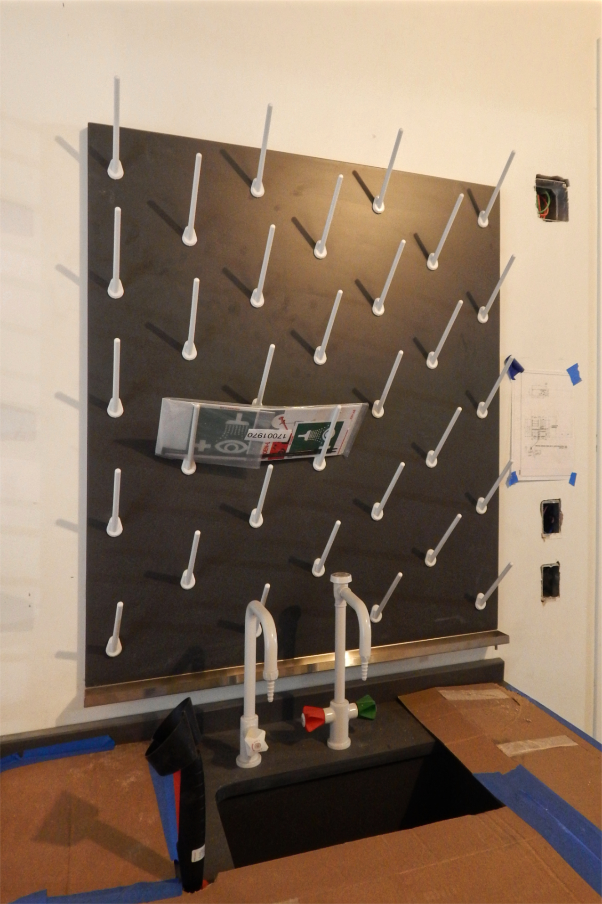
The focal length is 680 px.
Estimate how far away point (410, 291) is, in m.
1.373
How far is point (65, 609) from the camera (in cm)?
119.5
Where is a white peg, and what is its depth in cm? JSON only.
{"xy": [115, 159], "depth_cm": 114.6}
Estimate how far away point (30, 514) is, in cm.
116.6
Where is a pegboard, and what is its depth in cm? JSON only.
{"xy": [294, 381], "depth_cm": 128.7}
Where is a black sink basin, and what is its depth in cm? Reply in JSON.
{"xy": [345, 794], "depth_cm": 123.9}
